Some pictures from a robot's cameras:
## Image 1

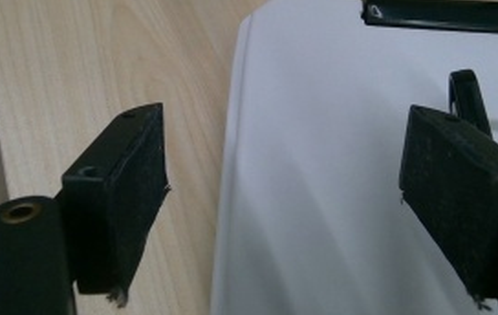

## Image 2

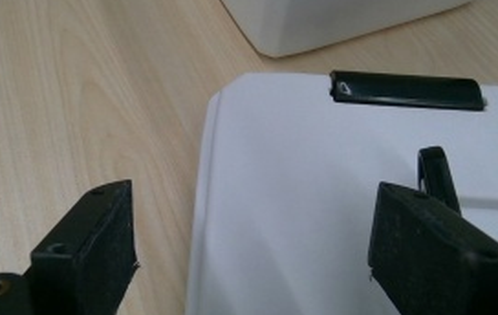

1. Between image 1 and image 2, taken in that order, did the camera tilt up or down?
up
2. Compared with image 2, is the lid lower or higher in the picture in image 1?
higher
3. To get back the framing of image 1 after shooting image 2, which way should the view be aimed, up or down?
down
